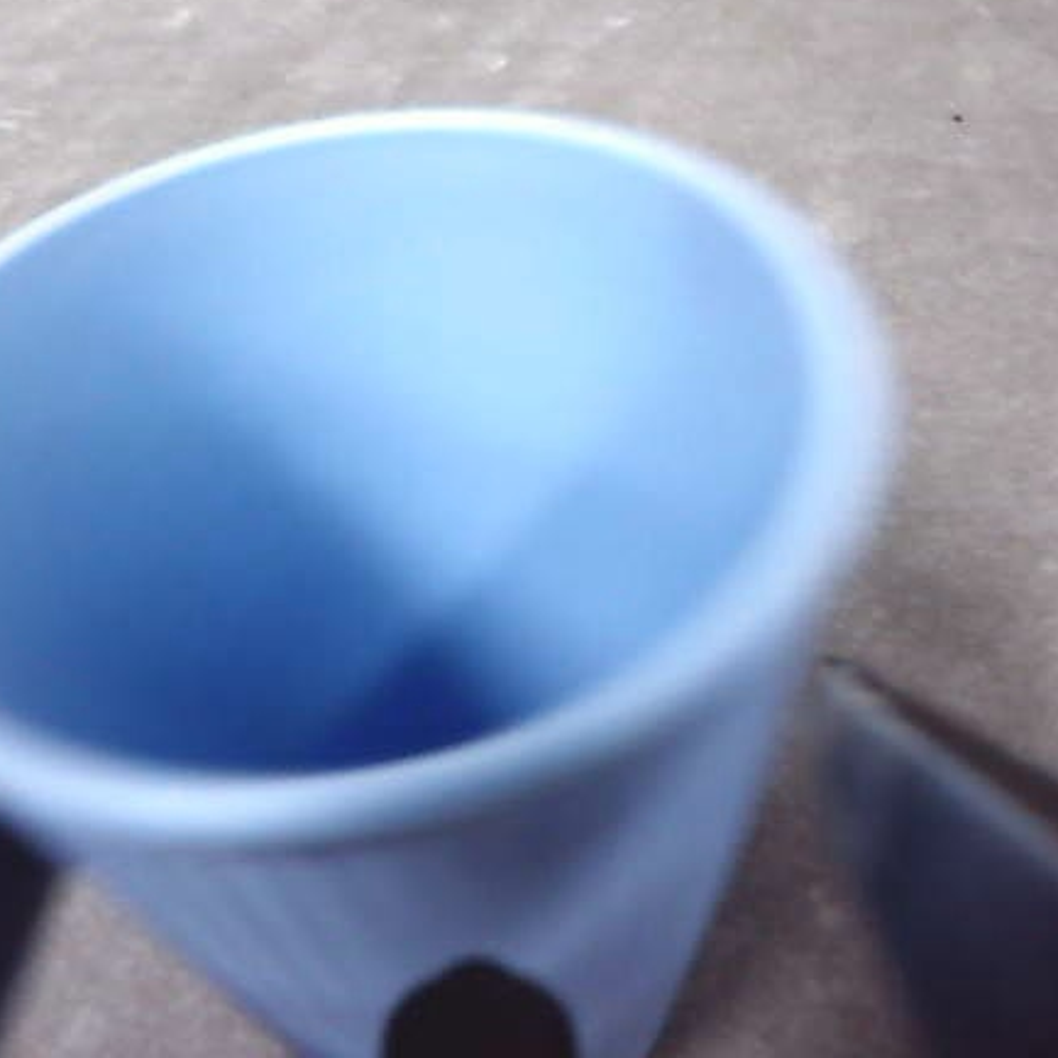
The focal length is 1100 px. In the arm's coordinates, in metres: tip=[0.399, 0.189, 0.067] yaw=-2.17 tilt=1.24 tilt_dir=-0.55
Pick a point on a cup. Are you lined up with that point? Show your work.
Cup: at (340, 531)
Where the gripper would land, going straight down: (500, 897)
Error right in the image ≈ -0.012 m
Error up in the image ≈ 0.011 m
Image right, in the arm's axes = (cos(yaw), sin(yaw)) = (cos(-2.17), sin(-2.17)) = (-0.564, -0.826)
Image up, in the arm's axes = (-sin(yaw), cos(yaw)) = (0.826, -0.564)
Move = error right × image right + error up × image up = -0.012 × (-0.564, -0.826) + 0.011 × (0.826, -0.564) = (0.016, 0.004) m
Target = tip + move = (0.399, 0.189) + (0.016, 0.004) = (0.415, 0.193) m
Distance to move = √(0.016² + 0.004²) = 0.016 m
Lined up (within 0.02 m)? 0.016 < 0.02, so yes
